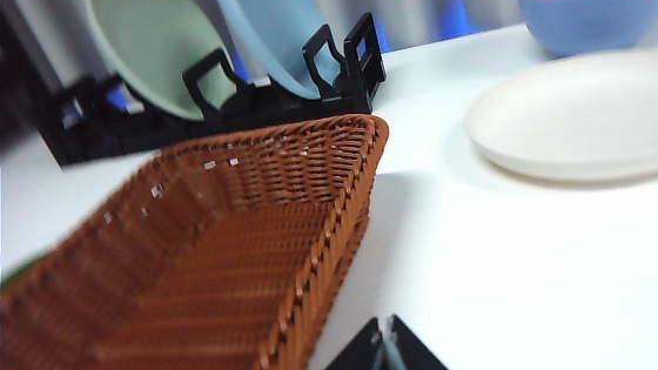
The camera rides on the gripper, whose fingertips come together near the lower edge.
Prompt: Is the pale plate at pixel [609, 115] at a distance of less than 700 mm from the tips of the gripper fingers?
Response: Yes.

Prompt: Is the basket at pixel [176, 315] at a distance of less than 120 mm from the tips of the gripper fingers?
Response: No.

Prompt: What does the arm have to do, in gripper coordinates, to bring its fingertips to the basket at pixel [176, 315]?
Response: 130 mm to the left, then 97 mm down, then 184 mm forward.

